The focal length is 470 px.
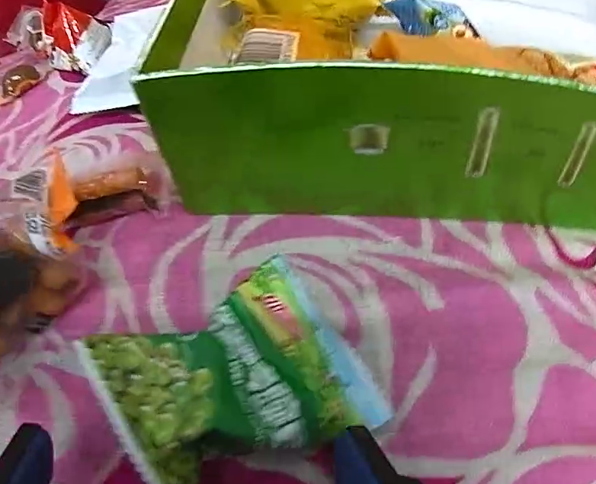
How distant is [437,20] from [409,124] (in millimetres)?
118

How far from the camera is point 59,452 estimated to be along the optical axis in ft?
0.390

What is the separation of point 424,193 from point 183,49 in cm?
10.8

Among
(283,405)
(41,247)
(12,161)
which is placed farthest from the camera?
(12,161)

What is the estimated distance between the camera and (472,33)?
0.227m

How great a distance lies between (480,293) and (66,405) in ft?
0.468

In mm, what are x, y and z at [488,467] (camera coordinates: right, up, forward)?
(56, -59, 112)

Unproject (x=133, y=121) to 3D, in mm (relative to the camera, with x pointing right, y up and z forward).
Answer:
(-83, 65, 231)

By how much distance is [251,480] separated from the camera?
114 millimetres

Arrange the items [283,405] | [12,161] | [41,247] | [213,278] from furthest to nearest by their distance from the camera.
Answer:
[12,161] > [213,278] > [41,247] > [283,405]

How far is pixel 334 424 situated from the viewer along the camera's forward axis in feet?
0.380

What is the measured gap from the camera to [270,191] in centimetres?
17.4

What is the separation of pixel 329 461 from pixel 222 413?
35mm

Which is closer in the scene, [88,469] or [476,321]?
[88,469]

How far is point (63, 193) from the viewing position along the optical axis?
152mm

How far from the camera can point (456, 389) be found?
0.130 metres

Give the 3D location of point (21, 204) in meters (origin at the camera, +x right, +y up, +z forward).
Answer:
(-0.092, 0.015, 0.140)

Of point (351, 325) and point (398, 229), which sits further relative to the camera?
point (398, 229)

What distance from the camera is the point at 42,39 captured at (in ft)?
0.917

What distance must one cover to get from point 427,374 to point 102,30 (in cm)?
27.5

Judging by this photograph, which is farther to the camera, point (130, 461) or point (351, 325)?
point (351, 325)

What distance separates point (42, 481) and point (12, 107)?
263 millimetres

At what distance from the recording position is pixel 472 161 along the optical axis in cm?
15.2
